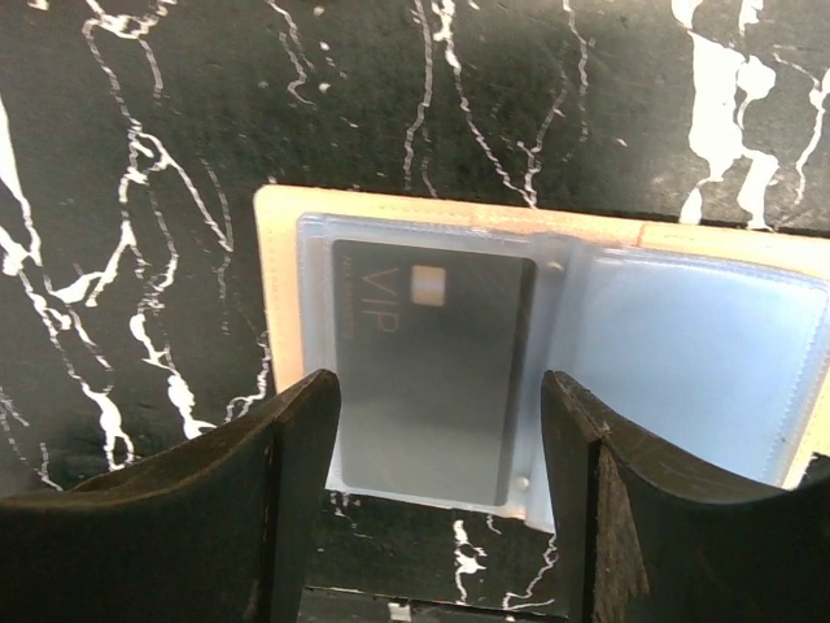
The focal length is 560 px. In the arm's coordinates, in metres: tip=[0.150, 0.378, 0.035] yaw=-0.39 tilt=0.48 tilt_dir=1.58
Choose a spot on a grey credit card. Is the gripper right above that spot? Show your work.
Grey credit card: at (431, 304)
Going straight down, the gripper lands at: (447, 356)
Gap right in the picture ≈ -0.005 m
Gap up in the picture ≈ 0.016 m
Picture right, in the arm's axes = (cos(yaw), sin(yaw)) = (cos(-0.39), sin(-0.39)) = (0.925, -0.380)
Picture up, in the arm's axes = (-sin(yaw), cos(yaw)) = (0.380, 0.925)
Move = gap right × picture right + gap up × picture up = -0.005 × (0.925, -0.380) + 0.016 × (0.380, 0.925) = (0.001, 0.017) m
Target = tip + move = (0.150, 0.378) + (0.001, 0.017) = (0.151, 0.395) m
Length of the move = √(0.001² + 0.017²) = 0.017 m
Lined up (within 0.02 m)? 0.017 < 0.02, so yes
